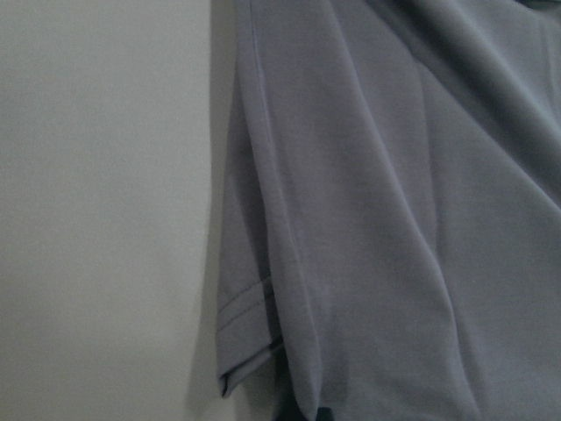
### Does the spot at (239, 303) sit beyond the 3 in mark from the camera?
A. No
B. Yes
B.

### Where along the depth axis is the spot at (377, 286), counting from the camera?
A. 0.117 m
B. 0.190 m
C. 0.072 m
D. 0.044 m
B.

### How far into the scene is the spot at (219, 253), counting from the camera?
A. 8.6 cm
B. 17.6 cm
B.

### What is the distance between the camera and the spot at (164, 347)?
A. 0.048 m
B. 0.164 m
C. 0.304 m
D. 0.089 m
B.

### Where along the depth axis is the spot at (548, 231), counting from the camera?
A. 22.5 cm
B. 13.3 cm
A.

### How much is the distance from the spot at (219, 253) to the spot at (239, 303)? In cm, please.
2.3 cm

